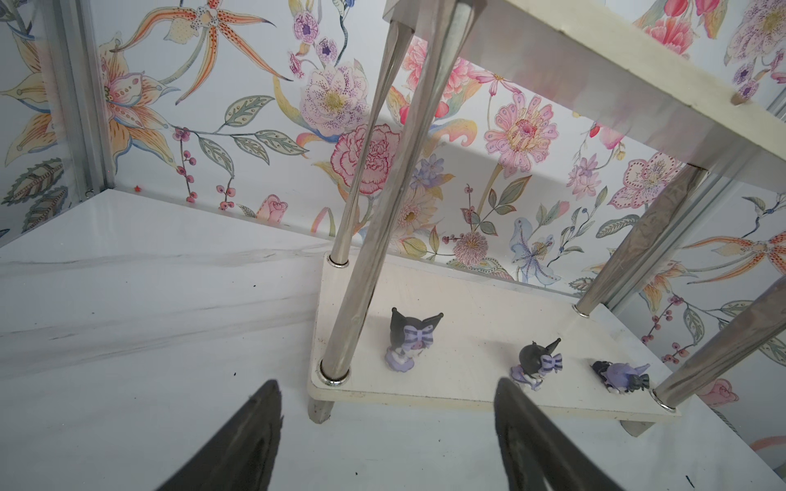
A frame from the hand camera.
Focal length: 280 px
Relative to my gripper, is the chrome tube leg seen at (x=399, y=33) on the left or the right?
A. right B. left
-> A.
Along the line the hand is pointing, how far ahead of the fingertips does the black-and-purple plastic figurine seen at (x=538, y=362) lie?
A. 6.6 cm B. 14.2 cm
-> B.
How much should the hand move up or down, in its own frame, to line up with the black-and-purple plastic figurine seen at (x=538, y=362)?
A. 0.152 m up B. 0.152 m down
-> B.
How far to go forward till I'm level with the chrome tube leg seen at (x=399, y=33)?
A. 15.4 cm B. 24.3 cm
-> B.
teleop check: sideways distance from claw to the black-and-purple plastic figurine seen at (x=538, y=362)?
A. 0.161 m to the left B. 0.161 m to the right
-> B.
